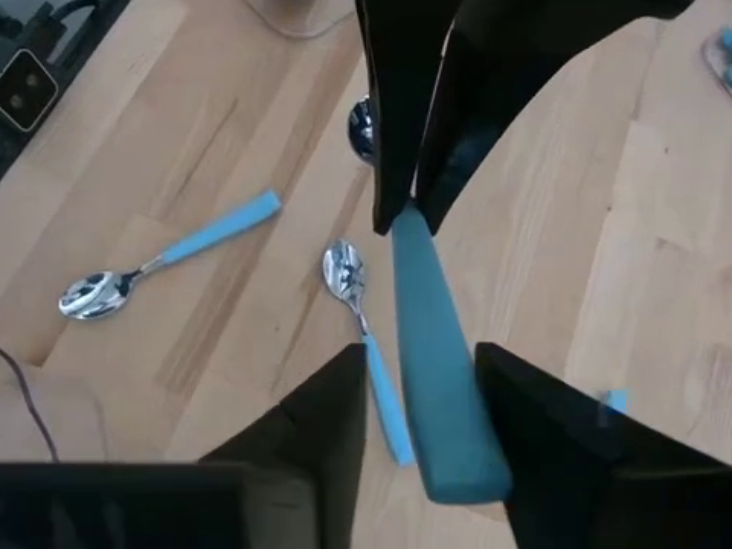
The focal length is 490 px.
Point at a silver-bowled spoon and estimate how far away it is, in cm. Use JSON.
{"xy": [343, 272], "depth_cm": 34.6}
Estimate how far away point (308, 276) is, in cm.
35.1
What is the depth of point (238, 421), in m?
0.319
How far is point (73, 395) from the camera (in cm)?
31.0
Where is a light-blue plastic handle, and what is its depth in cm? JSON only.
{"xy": [263, 206], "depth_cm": 35.3}
